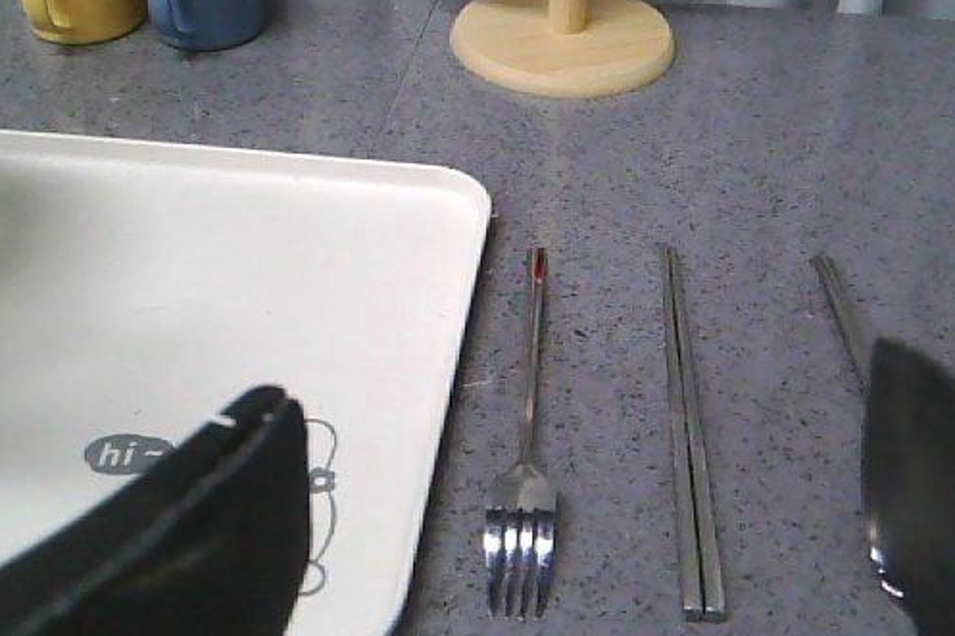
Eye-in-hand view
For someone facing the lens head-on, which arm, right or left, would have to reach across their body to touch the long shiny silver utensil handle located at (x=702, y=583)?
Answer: right
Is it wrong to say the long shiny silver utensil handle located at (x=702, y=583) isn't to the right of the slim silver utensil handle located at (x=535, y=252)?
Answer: yes
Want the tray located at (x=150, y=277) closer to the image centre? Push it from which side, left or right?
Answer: left
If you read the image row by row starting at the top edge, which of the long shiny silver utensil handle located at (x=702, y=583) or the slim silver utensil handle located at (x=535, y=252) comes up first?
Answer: the slim silver utensil handle
